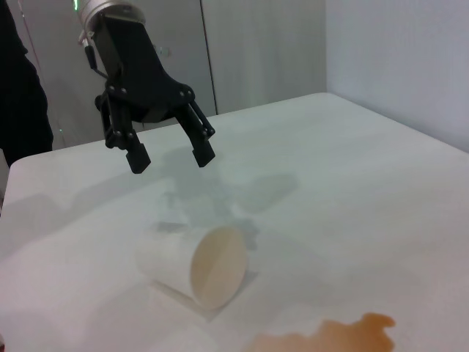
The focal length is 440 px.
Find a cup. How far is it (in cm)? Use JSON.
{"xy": [201, 263], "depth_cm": 36.2}
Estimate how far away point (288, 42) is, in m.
1.288
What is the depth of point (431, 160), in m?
0.609
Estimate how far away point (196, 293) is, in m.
0.362
